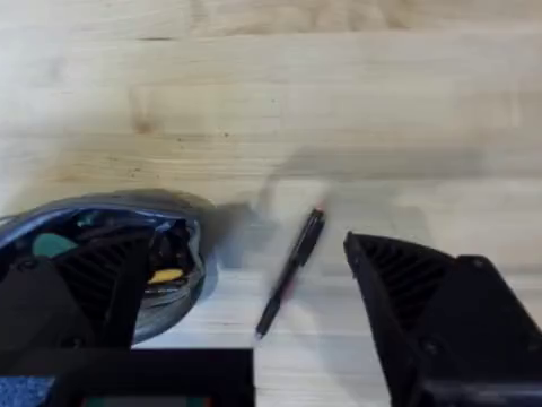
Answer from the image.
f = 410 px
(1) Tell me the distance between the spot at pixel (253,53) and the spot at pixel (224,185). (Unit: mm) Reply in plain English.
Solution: A string stretched from the spot at pixel (253,53) to the spot at pixel (224,185) would measure 126 mm.
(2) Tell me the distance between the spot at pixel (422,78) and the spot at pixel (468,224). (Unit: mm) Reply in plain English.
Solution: A string stretched from the spot at pixel (422,78) to the spot at pixel (468,224) would measure 137 mm.
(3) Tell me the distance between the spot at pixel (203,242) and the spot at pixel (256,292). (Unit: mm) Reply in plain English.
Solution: A string stretched from the spot at pixel (203,242) to the spot at pixel (256,292) would measure 70 mm.
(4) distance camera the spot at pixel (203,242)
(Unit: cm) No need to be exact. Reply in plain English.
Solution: The estimated depth of the spot at pixel (203,242) from the camera is 40 cm.
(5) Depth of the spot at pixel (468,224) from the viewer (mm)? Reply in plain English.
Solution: The camera sees the spot at pixel (468,224) at a depth of 383 mm.
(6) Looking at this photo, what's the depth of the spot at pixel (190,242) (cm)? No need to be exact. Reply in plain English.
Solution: Seen from the camera, the spot at pixel (190,242) lies at a depth of 34 cm.
